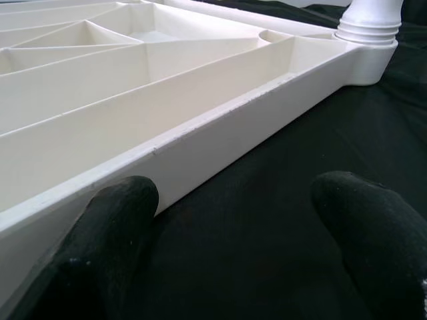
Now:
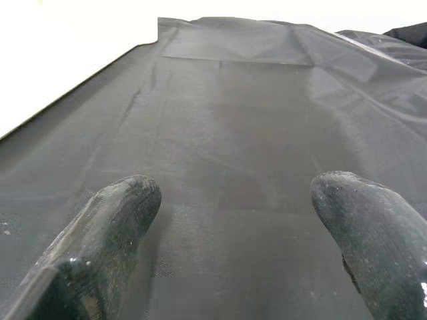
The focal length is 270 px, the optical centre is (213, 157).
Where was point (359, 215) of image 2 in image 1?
on the gripper
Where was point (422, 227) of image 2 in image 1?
on the gripper
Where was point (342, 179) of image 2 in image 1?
on the gripper
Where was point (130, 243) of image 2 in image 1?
on the gripper
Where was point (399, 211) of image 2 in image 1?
on the gripper
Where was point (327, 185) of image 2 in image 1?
on the gripper
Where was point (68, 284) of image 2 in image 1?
on the gripper
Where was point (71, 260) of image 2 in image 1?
on the gripper
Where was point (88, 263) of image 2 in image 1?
on the gripper
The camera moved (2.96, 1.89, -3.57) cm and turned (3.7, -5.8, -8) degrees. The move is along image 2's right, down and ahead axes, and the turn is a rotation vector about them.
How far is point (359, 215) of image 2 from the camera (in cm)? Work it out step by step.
Same point in image 1: it moves with the camera, so can't triangulate
Depth by eye ≈ 7.2 cm
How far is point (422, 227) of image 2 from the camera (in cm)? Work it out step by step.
Same point in image 1: it moves with the camera, so can't triangulate
Depth by eye ≈ 6.2 cm
